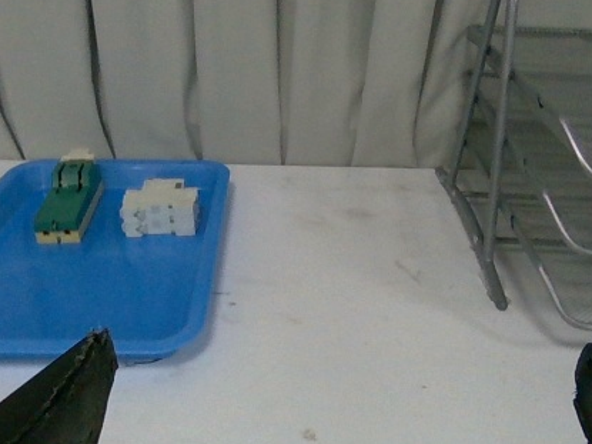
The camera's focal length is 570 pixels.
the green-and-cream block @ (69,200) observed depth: 60.9 centimeters.
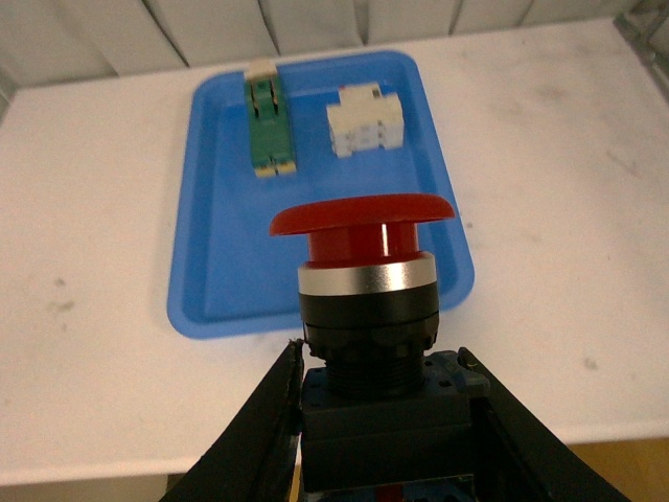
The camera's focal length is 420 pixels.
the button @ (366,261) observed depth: 8.0 centimeters.
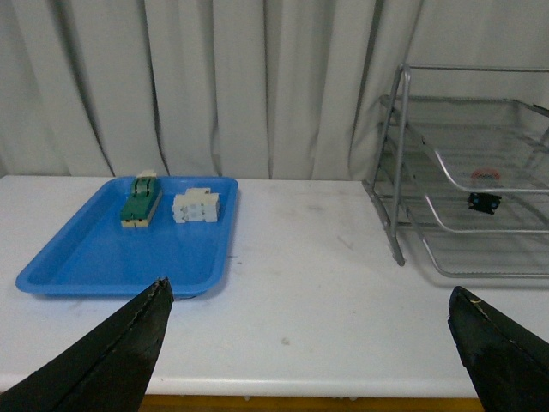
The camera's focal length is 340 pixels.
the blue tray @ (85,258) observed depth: 52.8 centimeters.
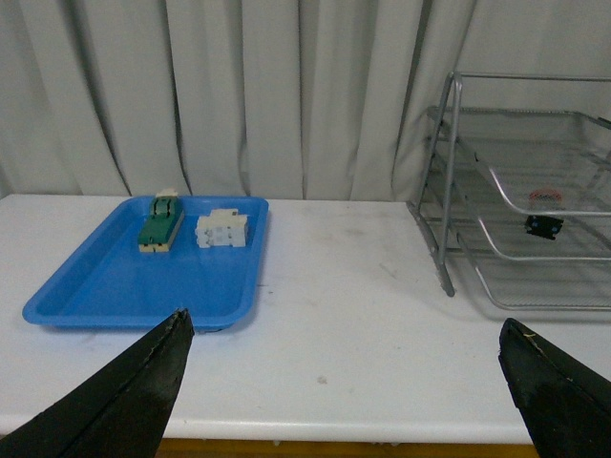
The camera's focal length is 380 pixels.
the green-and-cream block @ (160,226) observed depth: 60.8 centimeters.
